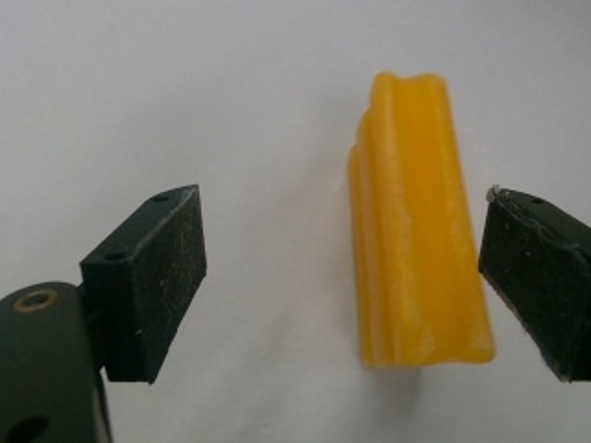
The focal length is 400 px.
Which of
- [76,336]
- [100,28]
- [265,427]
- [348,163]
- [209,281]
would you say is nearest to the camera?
[76,336]

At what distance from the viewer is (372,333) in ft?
0.535

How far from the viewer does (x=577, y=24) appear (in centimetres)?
25.5

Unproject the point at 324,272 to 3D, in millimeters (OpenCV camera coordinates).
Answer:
(14, 24, 193)

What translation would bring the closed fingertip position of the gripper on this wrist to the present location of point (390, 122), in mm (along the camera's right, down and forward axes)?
(24, -32, 39)

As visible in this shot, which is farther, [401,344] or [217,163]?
[217,163]

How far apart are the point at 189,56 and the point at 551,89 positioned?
0.219 metres

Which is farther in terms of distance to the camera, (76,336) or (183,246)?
(183,246)

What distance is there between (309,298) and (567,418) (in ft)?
0.421

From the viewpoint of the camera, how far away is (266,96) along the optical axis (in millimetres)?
228

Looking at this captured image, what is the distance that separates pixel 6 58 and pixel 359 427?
0.269 m

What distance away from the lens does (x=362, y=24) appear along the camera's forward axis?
248 millimetres

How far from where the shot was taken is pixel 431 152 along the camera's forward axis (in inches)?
5.57

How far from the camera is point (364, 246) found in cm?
16.9

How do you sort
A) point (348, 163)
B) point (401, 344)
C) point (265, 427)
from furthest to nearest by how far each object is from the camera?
point (348, 163), point (265, 427), point (401, 344)

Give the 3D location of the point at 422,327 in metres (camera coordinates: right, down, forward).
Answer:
(0.039, 0.033, 0.121)

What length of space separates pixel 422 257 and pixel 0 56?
0.254 meters

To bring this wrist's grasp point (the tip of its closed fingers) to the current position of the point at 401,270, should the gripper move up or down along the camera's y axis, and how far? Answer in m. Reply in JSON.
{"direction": "down", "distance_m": 0.020}

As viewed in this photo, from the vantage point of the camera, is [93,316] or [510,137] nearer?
[93,316]

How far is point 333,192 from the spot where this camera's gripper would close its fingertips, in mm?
102

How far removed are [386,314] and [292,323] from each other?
0.060 m

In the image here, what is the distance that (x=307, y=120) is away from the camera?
0.223 meters

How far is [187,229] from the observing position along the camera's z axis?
9.8cm

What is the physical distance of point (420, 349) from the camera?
0.120 meters

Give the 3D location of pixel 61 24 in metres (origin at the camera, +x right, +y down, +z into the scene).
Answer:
(-0.137, -0.116, 0.242)

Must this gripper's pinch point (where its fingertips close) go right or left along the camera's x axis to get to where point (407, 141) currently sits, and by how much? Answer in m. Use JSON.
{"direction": "right", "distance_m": 0.030}

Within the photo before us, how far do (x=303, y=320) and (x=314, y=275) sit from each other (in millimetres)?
22
